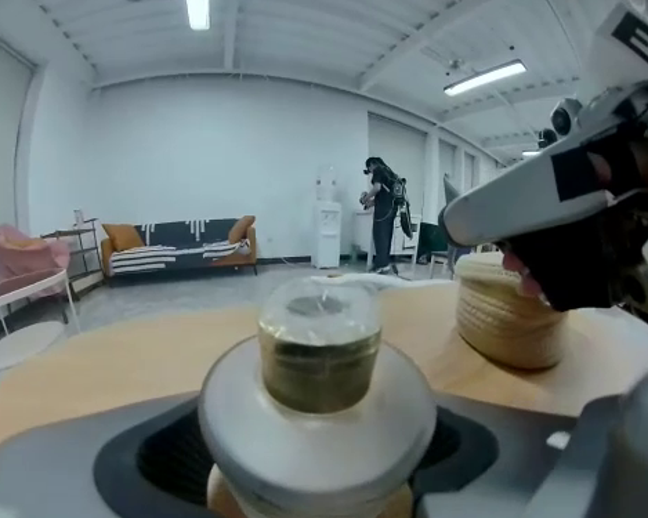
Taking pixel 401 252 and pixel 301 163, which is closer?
pixel 301 163

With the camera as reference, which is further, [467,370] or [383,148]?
[383,148]

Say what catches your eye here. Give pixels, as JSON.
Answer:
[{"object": "container", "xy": [318, 352]}]

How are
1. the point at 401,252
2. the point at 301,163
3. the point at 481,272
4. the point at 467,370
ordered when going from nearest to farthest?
the point at 467,370 < the point at 481,272 < the point at 301,163 < the point at 401,252

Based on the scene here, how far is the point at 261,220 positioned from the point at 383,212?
1.640m

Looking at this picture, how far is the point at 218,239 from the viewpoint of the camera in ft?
8.350

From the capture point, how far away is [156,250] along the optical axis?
180.1 cm

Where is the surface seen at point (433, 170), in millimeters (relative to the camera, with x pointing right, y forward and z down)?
(2245, 4022, -1864)

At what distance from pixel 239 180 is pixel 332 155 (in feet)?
4.709

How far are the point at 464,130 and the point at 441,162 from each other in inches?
38.37

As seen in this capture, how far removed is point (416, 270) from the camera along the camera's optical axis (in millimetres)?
3130

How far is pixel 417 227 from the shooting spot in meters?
3.448

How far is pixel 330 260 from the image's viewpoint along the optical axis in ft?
9.100

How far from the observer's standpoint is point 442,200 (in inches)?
173.85

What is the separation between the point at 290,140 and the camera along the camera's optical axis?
2.846m

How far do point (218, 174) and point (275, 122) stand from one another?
1097 mm

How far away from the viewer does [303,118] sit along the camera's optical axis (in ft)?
9.379

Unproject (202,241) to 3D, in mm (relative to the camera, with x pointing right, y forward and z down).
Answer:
(-1557, 2454, -267)
